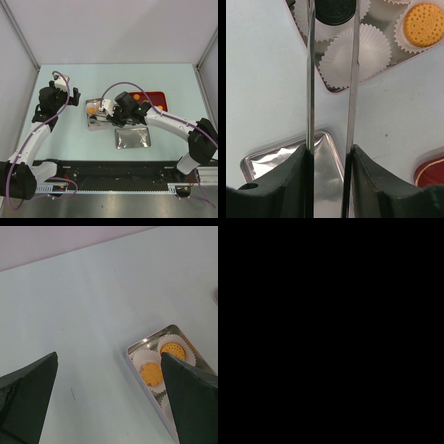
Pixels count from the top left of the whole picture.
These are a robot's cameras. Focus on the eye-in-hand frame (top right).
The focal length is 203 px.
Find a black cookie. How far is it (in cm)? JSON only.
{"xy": [335, 11], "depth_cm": 18.6}
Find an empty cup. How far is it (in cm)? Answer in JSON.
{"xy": [372, 51], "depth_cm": 23.3}
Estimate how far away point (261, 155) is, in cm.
25.5
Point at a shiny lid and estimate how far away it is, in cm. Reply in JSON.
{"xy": [275, 159], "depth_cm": 25.7}
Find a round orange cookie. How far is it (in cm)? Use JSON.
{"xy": [424, 24], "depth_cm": 23.3}
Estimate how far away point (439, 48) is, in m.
0.26
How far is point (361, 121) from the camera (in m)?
0.26
